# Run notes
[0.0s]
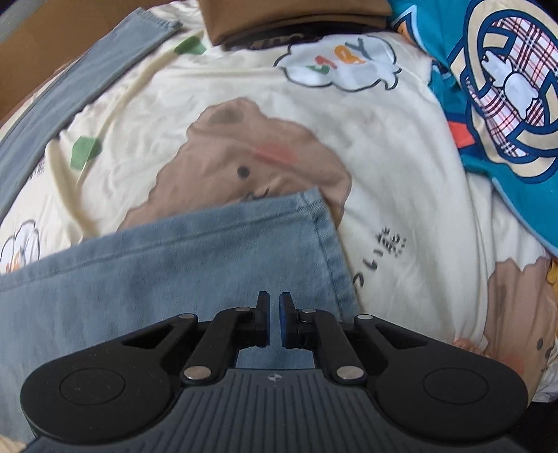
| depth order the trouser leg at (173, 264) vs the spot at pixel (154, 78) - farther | spot at pixel (154, 78) |
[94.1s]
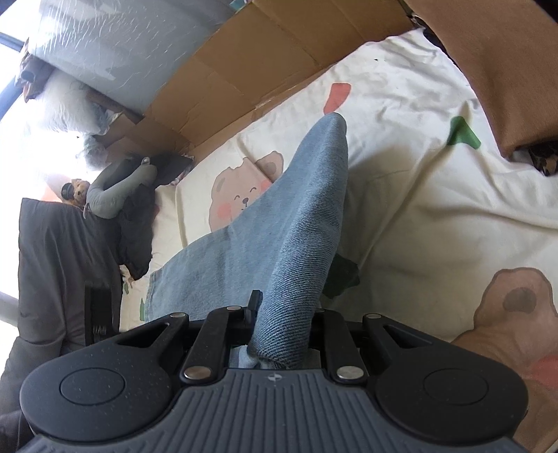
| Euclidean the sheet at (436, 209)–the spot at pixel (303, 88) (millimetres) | 406 |
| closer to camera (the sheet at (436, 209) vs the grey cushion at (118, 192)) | sheet |
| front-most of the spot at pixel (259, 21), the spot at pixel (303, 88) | spot at pixel (259, 21) |
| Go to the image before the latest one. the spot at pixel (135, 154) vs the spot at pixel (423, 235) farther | spot at pixel (135, 154) |
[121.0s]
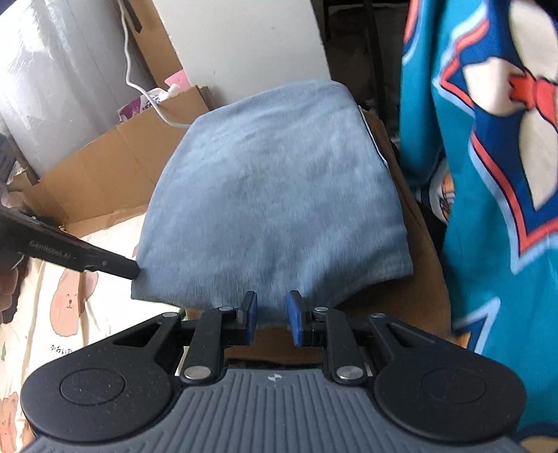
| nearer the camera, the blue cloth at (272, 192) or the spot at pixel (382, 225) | spot at pixel (382, 225) |
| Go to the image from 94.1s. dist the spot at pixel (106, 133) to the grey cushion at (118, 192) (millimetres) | 234 |
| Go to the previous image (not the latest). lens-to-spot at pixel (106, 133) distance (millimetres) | 683 |
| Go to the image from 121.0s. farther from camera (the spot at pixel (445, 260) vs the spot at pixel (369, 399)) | spot at pixel (445, 260) |
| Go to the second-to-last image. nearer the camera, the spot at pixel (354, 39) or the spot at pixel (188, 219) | spot at pixel (354, 39) |
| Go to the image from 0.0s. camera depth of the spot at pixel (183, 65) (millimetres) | 295 |
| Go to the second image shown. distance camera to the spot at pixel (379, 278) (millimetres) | 240 |
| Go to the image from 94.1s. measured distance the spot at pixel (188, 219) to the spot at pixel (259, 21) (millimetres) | 464 |
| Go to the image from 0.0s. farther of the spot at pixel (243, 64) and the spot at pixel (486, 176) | spot at pixel (243, 64) |
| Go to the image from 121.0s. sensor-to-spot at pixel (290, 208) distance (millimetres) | 191 |
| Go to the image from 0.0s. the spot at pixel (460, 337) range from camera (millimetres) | 197 |
